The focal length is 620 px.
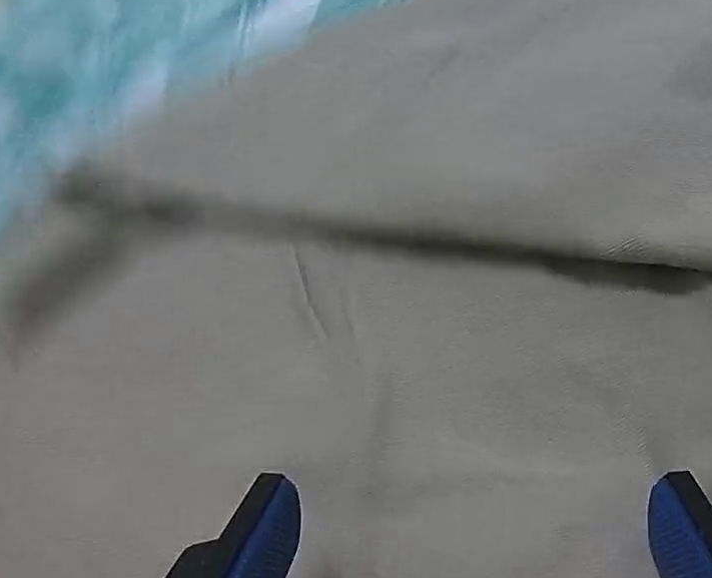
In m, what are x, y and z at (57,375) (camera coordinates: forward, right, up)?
(0.304, -0.163, -0.043)

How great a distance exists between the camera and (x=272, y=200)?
266 millimetres

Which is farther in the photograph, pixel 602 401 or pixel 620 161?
pixel 620 161

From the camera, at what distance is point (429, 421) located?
0.14 metres

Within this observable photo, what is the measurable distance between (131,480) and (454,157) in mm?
156

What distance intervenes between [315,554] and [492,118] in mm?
144

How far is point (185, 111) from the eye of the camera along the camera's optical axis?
0.35 metres

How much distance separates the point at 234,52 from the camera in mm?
468

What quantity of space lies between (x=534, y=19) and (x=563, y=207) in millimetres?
106

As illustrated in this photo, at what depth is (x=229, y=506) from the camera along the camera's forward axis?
0.16m

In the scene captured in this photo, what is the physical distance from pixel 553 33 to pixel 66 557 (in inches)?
10.29

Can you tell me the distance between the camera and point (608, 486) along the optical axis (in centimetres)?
10.4

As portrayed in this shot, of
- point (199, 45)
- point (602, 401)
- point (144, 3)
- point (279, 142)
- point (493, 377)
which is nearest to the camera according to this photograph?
point (602, 401)

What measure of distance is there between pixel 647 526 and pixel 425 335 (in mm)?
85

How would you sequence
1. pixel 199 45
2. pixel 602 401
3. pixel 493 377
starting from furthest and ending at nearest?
pixel 199 45, pixel 493 377, pixel 602 401

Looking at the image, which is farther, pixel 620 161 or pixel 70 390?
pixel 70 390

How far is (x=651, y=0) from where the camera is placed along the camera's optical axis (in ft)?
0.64

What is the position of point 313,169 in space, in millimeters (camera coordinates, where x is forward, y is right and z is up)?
(254, -18, 49)

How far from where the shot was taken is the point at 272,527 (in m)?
0.10

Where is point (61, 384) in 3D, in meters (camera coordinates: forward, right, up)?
(0.294, -0.155, -0.046)

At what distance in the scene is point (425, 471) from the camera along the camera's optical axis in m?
0.13

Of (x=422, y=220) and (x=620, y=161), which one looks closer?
(x=620, y=161)
